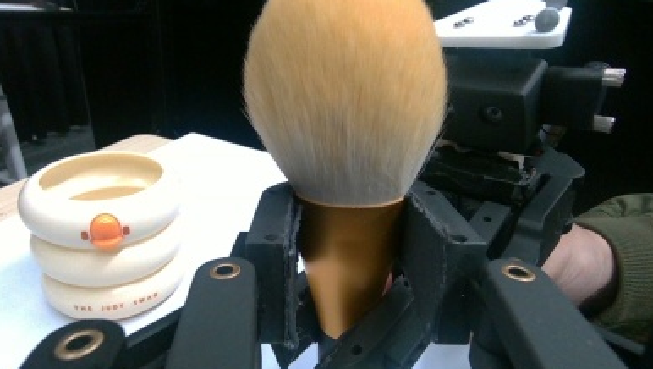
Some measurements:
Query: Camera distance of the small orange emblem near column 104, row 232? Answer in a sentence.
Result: The image puts the small orange emblem near column 104, row 232 at a depth of 0.220 m.
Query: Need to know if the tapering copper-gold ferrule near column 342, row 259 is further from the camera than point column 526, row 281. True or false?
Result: True.
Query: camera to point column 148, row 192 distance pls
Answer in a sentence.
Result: The depth of point column 148, row 192 is 0.244 m.
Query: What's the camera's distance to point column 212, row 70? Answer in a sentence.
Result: The distance between the lens and point column 212, row 70 is 1.256 m.
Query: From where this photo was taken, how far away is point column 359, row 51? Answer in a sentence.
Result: From the lens, point column 359, row 51 is about 0.069 m away.
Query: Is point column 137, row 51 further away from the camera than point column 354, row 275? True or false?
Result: True.
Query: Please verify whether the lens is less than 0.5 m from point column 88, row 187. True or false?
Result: True.
